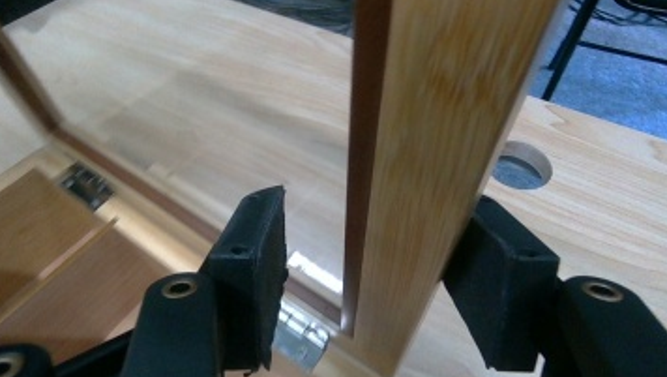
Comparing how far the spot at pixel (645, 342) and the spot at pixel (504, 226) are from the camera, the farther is the spot at pixel (504, 226).
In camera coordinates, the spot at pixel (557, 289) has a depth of 7.0 cm.
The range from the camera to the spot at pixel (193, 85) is 38.3 cm.
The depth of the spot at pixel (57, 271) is 18.1 cm.
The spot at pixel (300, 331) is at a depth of 16.4 cm.
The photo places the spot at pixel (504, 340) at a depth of 7.5 cm.
